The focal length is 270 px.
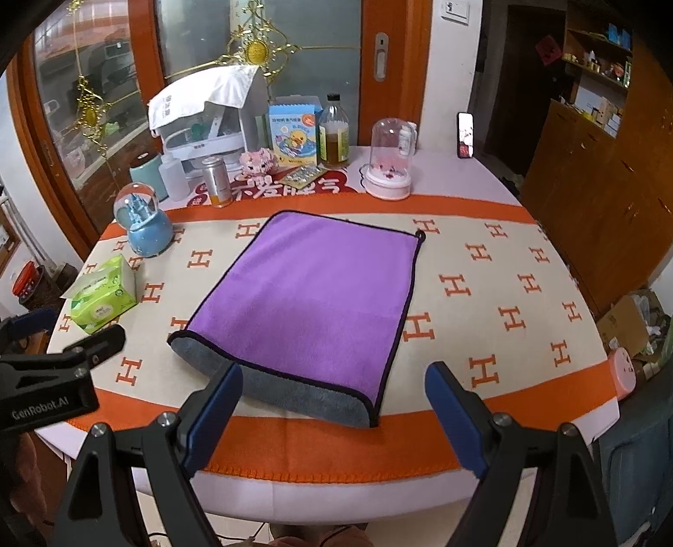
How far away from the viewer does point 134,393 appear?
274 millimetres

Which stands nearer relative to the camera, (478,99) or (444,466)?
(444,466)

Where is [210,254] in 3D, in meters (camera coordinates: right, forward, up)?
(-0.233, 0.455, 0.039)

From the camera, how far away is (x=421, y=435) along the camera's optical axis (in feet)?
0.853

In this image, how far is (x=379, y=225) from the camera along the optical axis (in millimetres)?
504

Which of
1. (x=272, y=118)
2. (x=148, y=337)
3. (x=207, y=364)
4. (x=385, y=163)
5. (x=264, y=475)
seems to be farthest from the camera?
(x=272, y=118)

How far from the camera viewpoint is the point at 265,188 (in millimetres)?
605

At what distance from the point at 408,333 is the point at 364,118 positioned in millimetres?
690

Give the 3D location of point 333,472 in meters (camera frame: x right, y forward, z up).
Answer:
(-0.003, 0.234, -0.218)

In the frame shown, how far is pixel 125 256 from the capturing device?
1.516 ft

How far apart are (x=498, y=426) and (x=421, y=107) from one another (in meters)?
0.869

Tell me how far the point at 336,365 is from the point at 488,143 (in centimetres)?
369.4

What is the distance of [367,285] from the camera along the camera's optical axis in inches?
15.83

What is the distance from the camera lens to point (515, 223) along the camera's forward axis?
21.08 inches

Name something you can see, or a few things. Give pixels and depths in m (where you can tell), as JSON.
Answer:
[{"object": "glass dome", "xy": [387, 161]}, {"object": "towel", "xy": [315, 292], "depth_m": 0.392}, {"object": "counter", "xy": [485, 322], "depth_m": 0.361}]

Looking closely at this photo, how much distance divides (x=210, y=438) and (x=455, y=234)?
524 millimetres

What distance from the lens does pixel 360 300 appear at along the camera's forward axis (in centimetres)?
38.4
